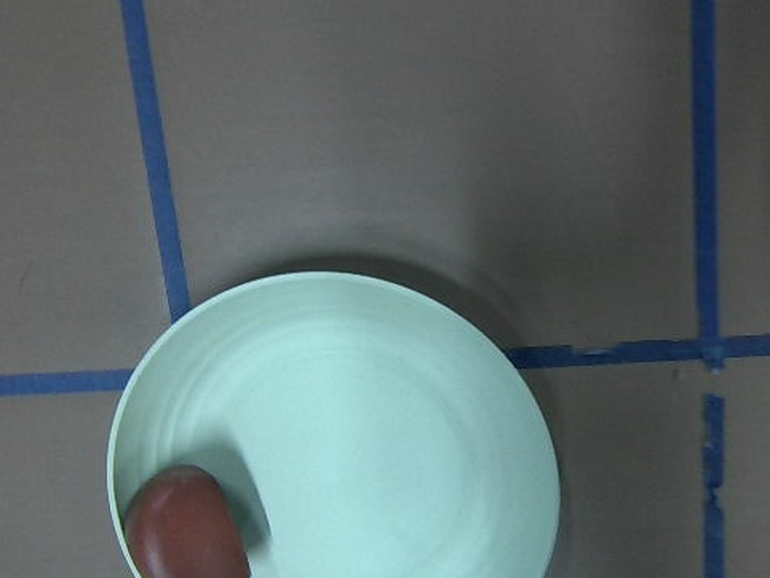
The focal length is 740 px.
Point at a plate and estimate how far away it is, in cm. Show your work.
Location: (371, 436)
Edge pixels: (115, 415), (551, 550)
Apparent size = √((551 − 115)² + (550 − 415)²) = 456 px
True size ≈ 20.1 cm
Depth = focal length × true size / apparent size = 740 × 20.1 / 456 = 32.6 cm
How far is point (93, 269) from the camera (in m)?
0.337
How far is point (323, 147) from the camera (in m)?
0.324
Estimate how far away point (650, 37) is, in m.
0.313
